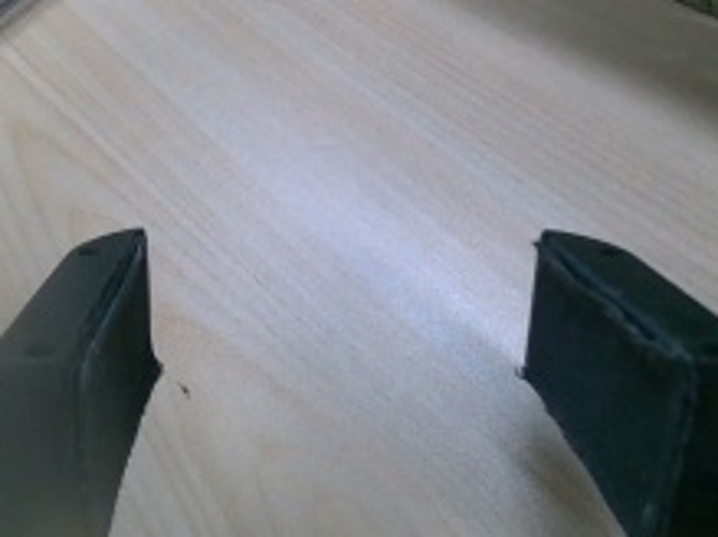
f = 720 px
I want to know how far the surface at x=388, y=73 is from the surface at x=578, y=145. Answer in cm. 4.8 cm
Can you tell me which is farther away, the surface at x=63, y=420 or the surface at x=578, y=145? the surface at x=578, y=145
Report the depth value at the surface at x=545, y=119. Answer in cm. 15.4 cm
